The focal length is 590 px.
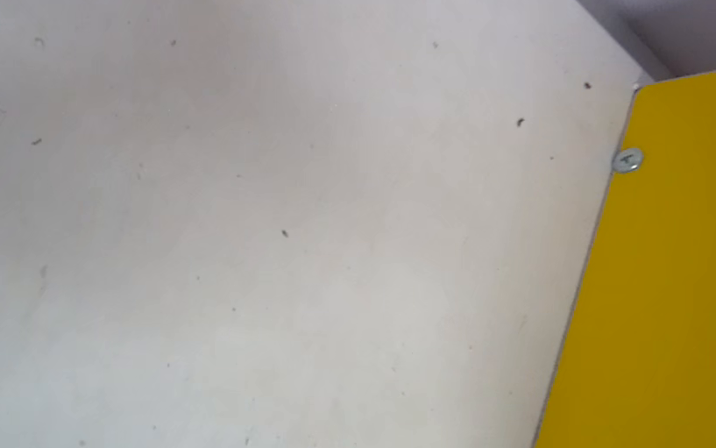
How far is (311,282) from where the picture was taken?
0.556ft

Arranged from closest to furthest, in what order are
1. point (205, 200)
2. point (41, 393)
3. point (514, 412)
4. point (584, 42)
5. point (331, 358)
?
1. point (41, 393)
2. point (205, 200)
3. point (331, 358)
4. point (514, 412)
5. point (584, 42)

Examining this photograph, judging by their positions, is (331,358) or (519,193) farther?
(519,193)

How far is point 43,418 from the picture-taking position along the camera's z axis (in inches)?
4.89

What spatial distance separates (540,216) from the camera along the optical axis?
0.232m

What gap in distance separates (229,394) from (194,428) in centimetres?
1.2

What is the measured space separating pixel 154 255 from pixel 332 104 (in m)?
0.068

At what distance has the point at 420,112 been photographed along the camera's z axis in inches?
7.75

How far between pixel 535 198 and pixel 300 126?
101 mm

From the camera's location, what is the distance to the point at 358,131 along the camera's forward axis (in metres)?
0.181

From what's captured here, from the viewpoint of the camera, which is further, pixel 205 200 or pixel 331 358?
pixel 331 358

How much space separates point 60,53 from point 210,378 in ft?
0.275

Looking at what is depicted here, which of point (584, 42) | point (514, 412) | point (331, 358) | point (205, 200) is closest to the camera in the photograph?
point (205, 200)

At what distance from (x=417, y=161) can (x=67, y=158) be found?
109 millimetres

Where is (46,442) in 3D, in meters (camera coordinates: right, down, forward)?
(-0.069, 0.045, 0.125)

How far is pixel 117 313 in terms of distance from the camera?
0.442 feet

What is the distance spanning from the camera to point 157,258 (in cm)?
14.1

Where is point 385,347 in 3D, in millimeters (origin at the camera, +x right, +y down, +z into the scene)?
(6, 33, 185)

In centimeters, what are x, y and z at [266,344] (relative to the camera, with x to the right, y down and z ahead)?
(-2.6, 2.9, 16.0)

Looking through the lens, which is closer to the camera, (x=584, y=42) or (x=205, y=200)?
(x=205, y=200)

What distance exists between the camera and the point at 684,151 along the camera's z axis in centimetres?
24.2

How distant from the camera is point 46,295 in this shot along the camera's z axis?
0.408ft

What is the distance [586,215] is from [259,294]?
143 mm
